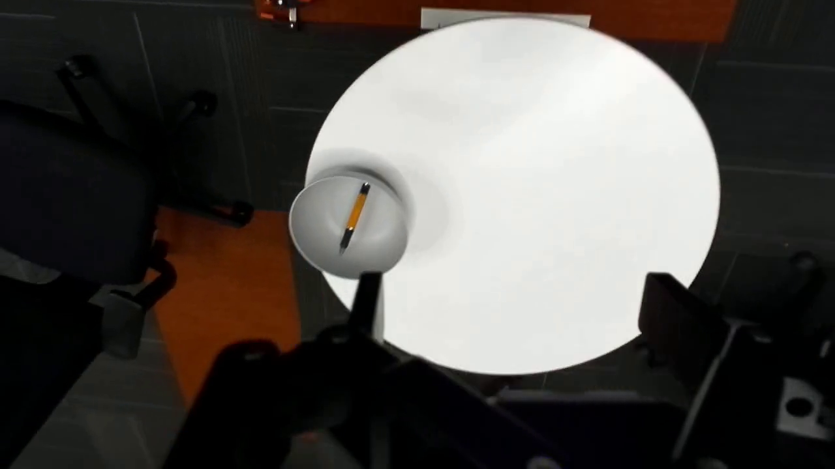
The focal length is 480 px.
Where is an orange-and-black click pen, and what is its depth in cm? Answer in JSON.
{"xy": [366, 186], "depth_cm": 70.5}
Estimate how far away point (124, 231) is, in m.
1.189
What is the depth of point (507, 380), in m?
1.925
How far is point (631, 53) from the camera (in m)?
0.583
